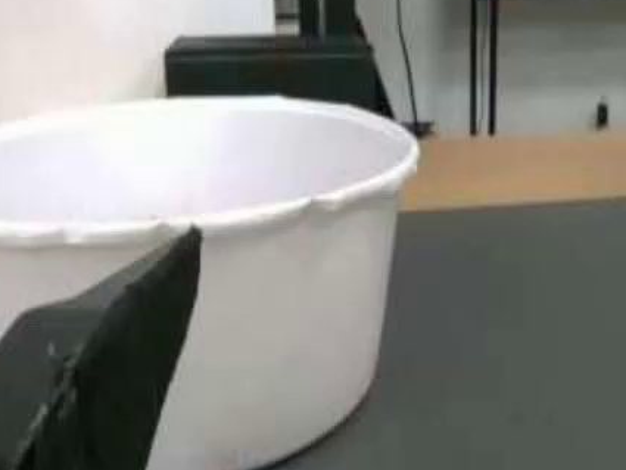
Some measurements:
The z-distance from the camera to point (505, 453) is 30.4 cm.
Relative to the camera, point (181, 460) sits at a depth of 28.8 cm.
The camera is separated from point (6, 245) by 26.3 cm.
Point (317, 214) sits 27.4 cm from the camera.
